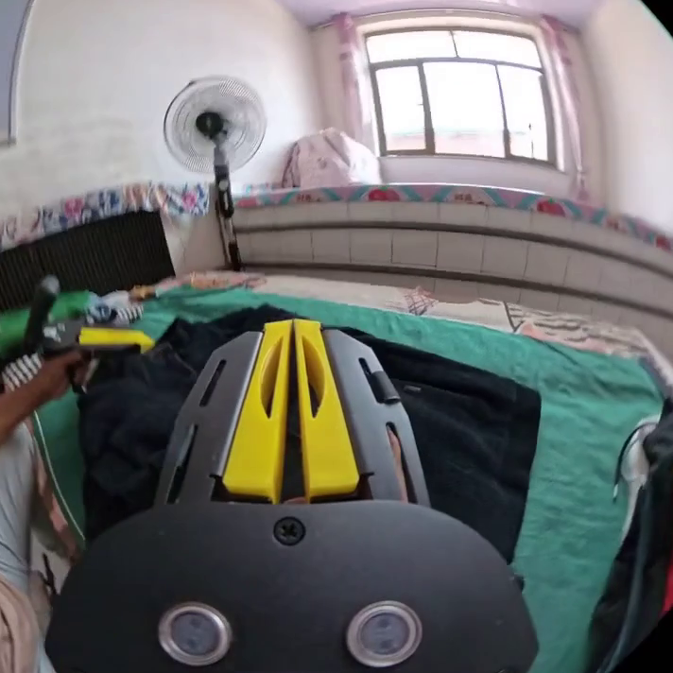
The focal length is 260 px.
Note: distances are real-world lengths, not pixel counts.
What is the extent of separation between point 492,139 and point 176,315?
355.4 cm

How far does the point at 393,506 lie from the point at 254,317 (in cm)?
61.3

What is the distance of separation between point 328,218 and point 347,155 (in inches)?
52.11

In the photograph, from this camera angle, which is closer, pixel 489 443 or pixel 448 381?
pixel 489 443

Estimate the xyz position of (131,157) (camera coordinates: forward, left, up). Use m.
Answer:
(0.957, 1.076, 0.993)

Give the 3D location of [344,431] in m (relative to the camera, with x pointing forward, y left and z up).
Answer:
(0.073, -0.003, -0.027)

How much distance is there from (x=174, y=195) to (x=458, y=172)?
2.882 metres

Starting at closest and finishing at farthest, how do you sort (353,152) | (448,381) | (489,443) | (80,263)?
(489,443) → (448,381) → (80,263) → (353,152)

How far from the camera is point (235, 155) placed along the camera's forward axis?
104.6cm

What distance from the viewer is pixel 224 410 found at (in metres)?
0.073

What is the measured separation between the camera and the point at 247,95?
2.860 ft

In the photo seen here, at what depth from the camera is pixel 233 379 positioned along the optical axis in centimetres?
8.3

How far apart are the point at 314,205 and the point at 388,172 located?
81.80 inches

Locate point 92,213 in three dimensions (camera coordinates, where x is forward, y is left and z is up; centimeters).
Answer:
(78.2, 108.0, 56.8)

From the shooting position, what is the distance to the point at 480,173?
8.008 feet

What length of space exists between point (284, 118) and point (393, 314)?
104.46 inches

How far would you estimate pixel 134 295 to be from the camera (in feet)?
3.050

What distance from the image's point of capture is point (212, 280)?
1058mm

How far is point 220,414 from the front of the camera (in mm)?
72

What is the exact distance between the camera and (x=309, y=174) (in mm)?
2174

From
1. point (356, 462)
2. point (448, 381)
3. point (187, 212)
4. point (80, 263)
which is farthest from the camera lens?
point (187, 212)

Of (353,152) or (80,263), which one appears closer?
(80,263)

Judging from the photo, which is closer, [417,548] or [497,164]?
[417,548]
